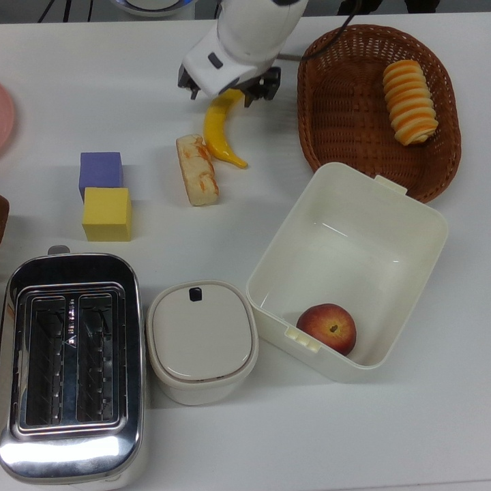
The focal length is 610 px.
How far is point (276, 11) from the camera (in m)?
0.647
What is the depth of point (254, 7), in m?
0.651
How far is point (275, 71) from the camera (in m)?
0.881
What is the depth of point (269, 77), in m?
0.880
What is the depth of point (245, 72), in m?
0.766
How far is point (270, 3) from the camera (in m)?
0.639
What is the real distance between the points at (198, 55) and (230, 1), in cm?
9.3
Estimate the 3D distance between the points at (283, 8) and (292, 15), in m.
0.021
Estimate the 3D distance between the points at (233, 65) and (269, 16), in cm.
11.3
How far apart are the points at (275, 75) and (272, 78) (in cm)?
0.6
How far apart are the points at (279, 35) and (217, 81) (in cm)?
10.3
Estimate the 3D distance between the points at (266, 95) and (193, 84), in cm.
11.3
